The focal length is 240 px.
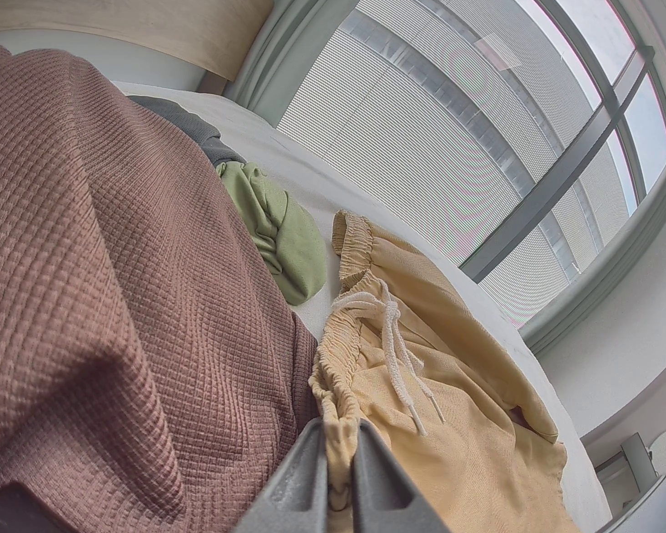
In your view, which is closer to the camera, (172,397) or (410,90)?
(172,397)

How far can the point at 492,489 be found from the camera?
0.346 feet

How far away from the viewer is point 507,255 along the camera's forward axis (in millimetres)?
1203

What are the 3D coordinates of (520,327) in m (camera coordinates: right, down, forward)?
(1.425, 0.423, 1.444)

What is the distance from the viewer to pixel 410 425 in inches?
4.13

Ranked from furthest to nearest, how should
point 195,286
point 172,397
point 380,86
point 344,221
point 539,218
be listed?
point 539,218 → point 380,86 → point 344,221 → point 195,286 → point 172,397

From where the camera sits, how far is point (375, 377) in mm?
126

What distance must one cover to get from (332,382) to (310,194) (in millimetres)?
330

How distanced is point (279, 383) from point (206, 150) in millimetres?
160

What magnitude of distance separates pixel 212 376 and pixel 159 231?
0.055 meters

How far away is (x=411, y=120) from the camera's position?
978 mm

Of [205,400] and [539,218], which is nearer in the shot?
[205,400]

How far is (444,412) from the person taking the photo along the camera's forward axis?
13.2 cm

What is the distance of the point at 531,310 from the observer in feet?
4.543

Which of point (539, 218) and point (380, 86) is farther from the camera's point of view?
point (539, 218)

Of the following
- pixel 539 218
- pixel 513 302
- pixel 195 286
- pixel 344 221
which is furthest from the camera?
pixel 513 302

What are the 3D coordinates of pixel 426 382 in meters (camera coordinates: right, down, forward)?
(0.069, 0.084, 0.151)

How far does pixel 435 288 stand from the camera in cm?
19.7

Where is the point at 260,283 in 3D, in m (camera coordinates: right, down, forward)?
(-0.042, 0.010, 0.134)

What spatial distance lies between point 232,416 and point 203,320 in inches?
1.39

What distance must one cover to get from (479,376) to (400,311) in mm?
103

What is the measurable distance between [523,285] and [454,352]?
1609 mm

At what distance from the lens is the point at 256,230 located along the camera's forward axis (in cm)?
15.9
